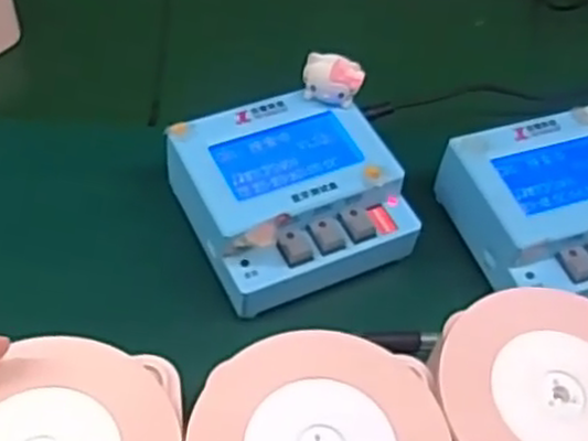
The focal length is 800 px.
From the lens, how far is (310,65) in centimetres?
42.1

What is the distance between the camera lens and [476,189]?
406 mm

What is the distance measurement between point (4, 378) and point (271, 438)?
0.107 metres

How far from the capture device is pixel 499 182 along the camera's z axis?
407 mm

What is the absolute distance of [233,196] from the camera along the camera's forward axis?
0.388 m

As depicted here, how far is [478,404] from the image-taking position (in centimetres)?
32.7

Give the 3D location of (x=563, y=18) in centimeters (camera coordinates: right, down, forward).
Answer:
(20.1, -15.1, 58.9)

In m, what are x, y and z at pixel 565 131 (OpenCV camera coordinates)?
(0.148, -0.049, 0.432)

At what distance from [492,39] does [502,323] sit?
11.56 inches

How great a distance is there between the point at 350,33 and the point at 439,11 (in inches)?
3.02

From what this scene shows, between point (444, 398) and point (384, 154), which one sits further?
point (384, 154)

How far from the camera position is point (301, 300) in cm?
40.1

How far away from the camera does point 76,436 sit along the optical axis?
12.10 inches

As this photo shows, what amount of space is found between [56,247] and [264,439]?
6.87 inches

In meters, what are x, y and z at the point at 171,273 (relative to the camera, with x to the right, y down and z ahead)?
(-0.063, 0.028, 0.421)

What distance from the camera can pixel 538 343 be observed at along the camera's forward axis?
34.5 centimetres

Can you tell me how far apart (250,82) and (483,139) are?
0.577ft

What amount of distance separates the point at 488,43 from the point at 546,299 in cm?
26.7

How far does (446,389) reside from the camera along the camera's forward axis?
32.9 cm
